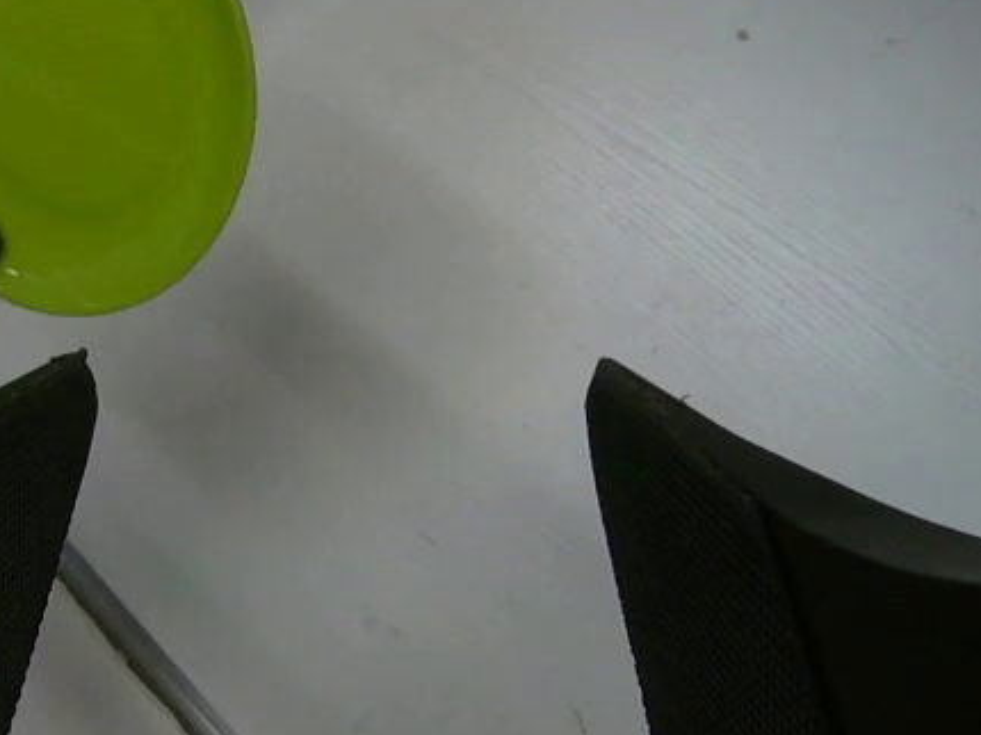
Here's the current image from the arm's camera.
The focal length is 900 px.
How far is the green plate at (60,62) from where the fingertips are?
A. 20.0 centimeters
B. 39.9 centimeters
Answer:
A. 20.0 centimeters
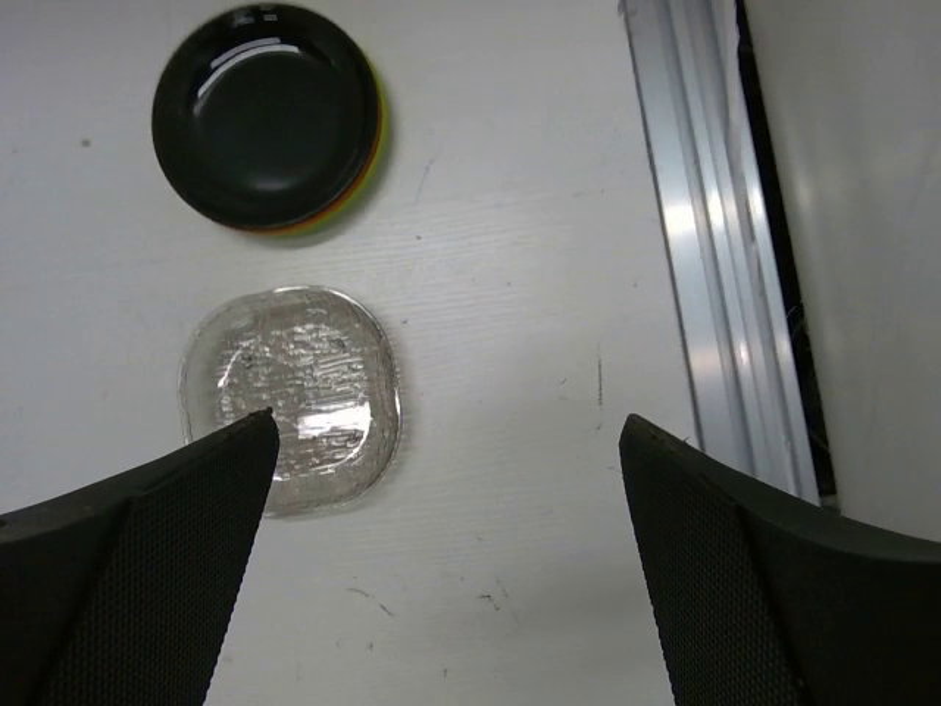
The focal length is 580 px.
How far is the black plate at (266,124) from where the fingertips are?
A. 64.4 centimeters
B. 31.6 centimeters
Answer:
B. 31.6 centimeters
